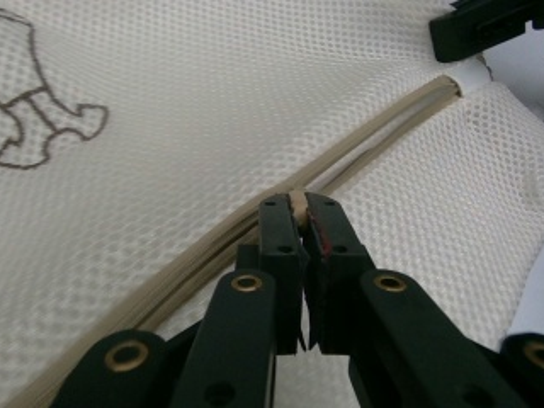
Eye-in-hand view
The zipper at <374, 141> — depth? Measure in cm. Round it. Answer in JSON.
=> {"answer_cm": 15}
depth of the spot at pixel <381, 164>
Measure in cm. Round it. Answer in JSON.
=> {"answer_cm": 14}
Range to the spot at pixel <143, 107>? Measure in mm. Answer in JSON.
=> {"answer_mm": 159}
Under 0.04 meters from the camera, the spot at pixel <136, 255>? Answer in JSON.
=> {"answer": false}
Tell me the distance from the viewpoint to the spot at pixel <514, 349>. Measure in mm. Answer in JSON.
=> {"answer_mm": 58}
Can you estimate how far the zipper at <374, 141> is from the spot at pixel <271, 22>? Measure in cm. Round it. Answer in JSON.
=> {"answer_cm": 10}
